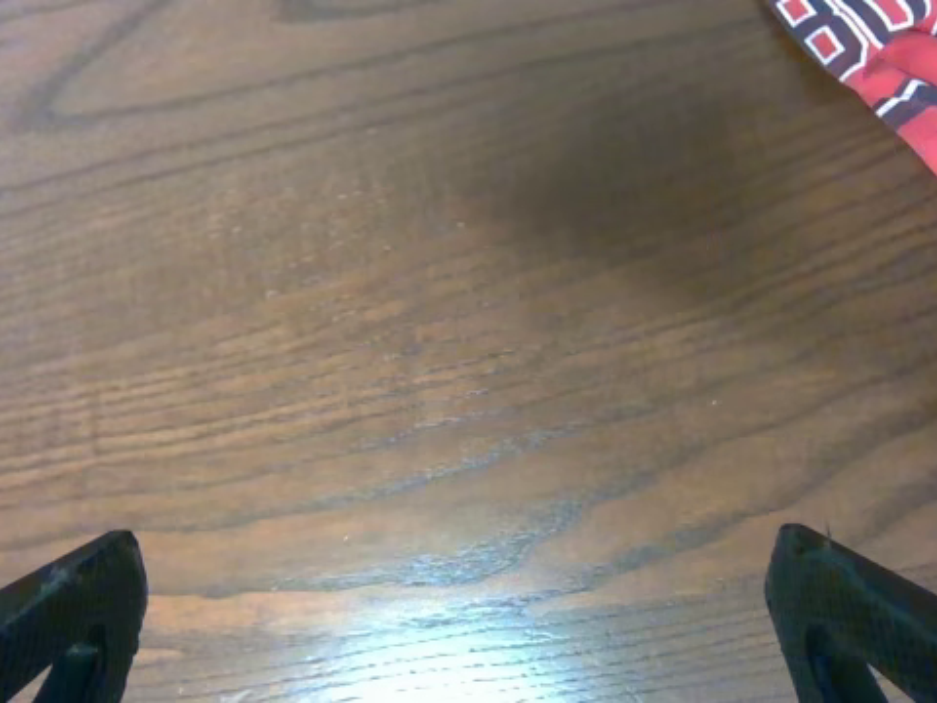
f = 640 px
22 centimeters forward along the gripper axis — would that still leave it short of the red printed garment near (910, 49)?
Nope

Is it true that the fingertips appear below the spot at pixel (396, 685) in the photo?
Nope.

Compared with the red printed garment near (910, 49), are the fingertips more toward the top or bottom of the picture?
The fingertips are closer to the bottom edge than the red printed garment near (910, 49).

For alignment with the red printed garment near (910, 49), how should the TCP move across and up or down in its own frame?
Shift 14.3 centimeters to the right and 7.5 centimeters up.

